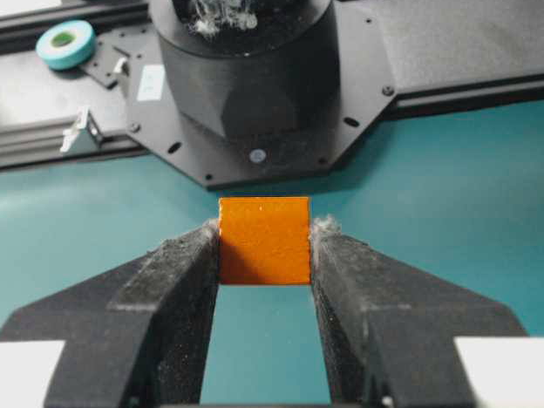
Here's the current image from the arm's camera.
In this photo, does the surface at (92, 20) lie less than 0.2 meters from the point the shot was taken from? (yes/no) no
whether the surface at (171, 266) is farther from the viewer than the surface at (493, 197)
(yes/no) no
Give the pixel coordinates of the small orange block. (265, 241)
